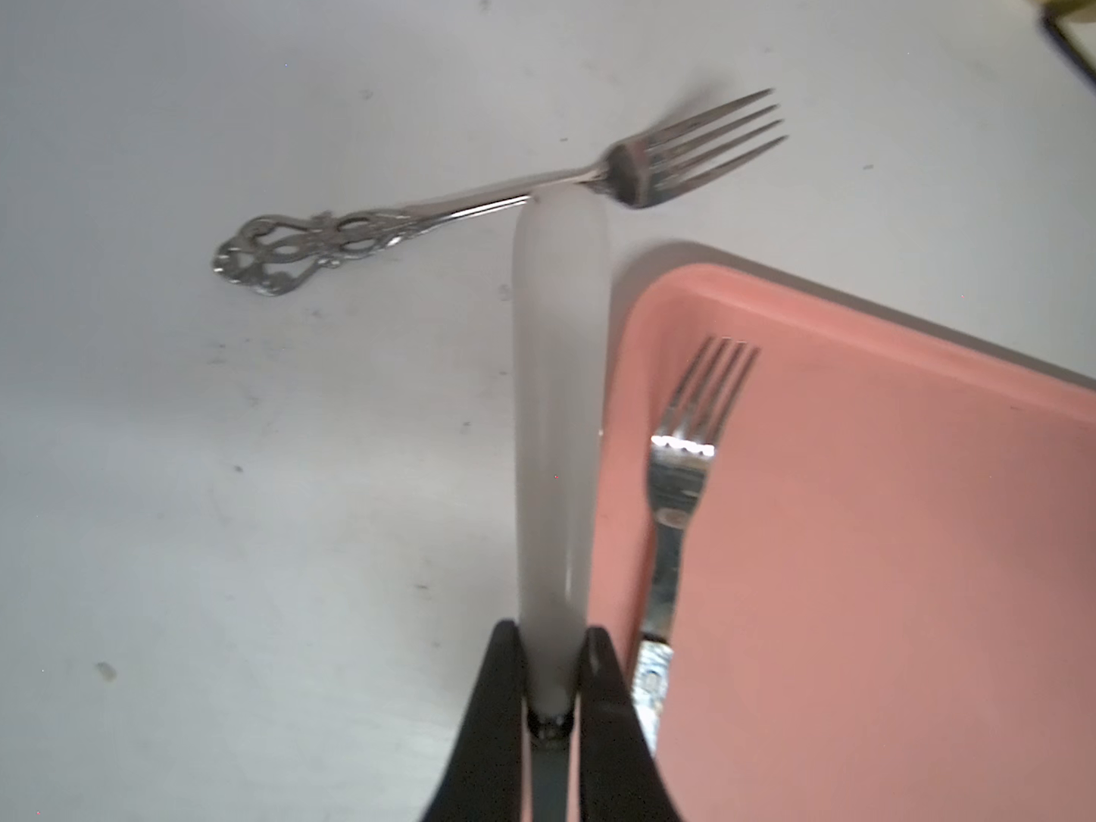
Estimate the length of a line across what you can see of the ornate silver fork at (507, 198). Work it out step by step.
Physical size ≈ 22.1 cm
Edges: (217, 274), (772, 129)
Size in pixels = √((772 - 217)² + (274 - 129)²) = 574 px
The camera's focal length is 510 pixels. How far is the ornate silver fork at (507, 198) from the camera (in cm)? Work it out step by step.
Depth = focal length × physical size / size in pixels = 510 × 22.1 / 574 = 19.6 cm
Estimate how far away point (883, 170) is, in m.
0.231
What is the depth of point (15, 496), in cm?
15.2
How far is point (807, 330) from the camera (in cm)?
21.0
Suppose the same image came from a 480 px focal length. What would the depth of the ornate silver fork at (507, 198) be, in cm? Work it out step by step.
Depth = focal length × physical size / size in pixels = 480 × 22.1 / 574 = 18.5 cm
